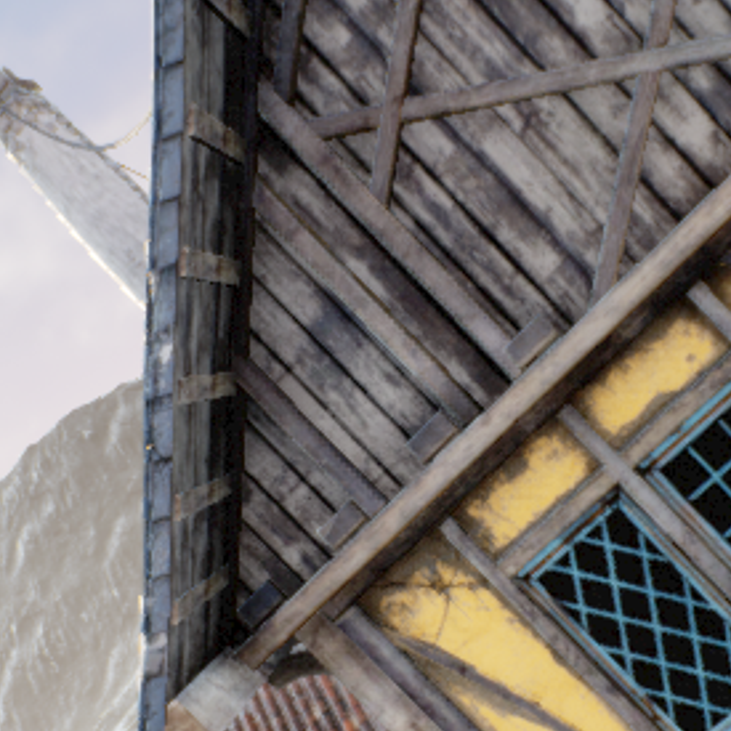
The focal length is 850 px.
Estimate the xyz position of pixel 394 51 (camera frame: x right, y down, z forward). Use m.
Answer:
(0.14, -1.25, 3.78)

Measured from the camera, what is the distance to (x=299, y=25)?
12.7ft

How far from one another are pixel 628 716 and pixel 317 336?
237cm

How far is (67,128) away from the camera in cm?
999

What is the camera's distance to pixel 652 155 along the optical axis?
3607 mm

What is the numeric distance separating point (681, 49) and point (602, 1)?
0.38m

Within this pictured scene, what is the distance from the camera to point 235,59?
12.5ft

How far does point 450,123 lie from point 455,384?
108cm

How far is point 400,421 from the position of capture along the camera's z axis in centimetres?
385

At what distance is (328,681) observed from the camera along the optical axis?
29.6ft

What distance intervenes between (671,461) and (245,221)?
2.20 m

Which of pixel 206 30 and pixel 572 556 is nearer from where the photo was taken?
pixel 206 30

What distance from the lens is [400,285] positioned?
12.6 feet

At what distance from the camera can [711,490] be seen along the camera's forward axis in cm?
381

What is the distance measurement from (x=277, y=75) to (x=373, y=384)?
1.34m

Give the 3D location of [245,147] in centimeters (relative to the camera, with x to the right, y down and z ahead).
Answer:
(-49, -89, 392)

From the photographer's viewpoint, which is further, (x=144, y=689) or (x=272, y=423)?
(x=272, y=423)

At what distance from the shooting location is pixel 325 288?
3.91 metres

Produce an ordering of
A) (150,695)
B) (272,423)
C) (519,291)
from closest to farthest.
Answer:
1. (150,695)
2. (519,291)
3. (272,423)

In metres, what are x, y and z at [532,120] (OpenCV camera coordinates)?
(0.71, -0.98, 3.71)

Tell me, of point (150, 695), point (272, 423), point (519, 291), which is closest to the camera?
point (150, 695)

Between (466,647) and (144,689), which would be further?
(466,647)

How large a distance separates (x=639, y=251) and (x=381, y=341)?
1168mm
